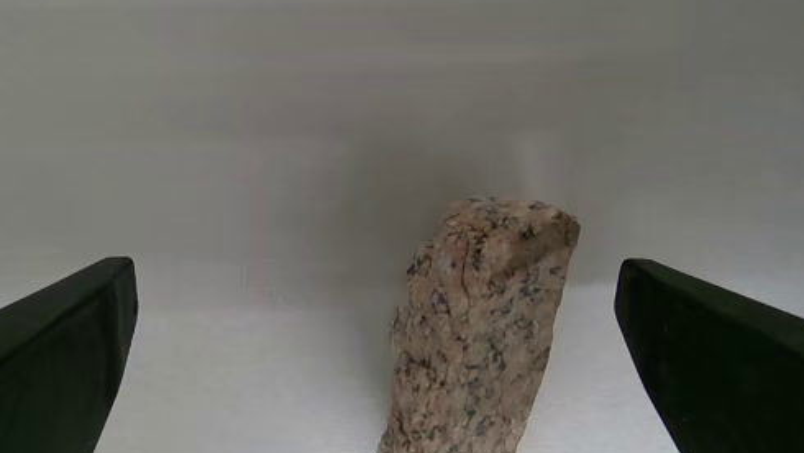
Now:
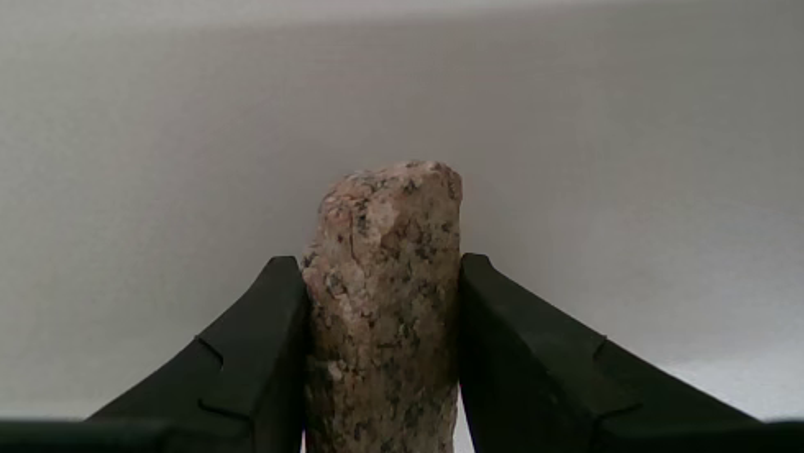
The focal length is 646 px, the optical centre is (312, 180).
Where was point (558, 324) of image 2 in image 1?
on the gripper
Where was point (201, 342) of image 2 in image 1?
on the gripper
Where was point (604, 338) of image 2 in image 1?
on the gripper
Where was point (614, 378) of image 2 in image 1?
on the gripper
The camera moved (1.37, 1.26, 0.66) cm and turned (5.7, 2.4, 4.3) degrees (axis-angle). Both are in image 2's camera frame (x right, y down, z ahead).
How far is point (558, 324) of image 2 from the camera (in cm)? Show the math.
Same point in image 1: it moves with the camera, so can't triangulate
Depth: about 7.8 cm
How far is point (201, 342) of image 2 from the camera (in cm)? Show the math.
Same point in image 1: it moves with the camera, so can't triangulate
Depth: about 7.3 cm
